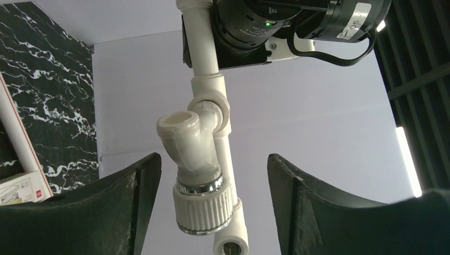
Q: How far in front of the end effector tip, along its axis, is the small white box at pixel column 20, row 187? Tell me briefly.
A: That'd be 9 cm.
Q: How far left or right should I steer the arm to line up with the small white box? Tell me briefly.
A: Roughly 33 cm left for the small white box.
